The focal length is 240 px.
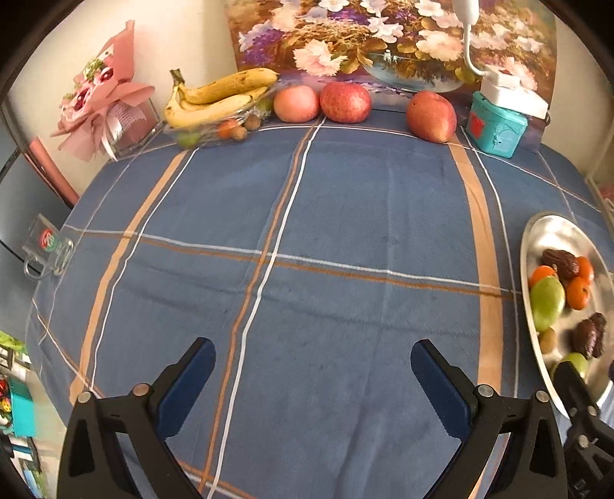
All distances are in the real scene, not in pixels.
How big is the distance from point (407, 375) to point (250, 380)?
11.9 centimetres

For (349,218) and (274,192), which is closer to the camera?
(349,218)

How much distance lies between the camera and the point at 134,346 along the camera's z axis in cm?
18.3

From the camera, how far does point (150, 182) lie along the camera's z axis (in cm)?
31.1

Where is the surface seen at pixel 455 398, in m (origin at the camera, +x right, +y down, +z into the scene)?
(0.051, 0.045, 0.062)

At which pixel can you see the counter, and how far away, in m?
[345, 215], 0.220 m

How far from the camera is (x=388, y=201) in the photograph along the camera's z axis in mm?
221

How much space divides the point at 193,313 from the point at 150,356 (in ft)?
0.22

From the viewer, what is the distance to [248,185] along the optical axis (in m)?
0.26

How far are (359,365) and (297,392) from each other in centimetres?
4.9

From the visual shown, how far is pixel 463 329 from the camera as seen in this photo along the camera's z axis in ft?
0.52

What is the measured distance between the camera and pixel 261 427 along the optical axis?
144mm

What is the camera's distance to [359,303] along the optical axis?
0.594 ft

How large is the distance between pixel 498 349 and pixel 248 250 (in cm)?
24.5

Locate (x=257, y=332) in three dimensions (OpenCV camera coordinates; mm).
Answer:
(-42, 50, 180)

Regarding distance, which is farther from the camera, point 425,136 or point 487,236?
point 425,136

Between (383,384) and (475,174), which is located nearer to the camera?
(383,384)

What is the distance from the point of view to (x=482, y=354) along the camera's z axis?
0.14 meters
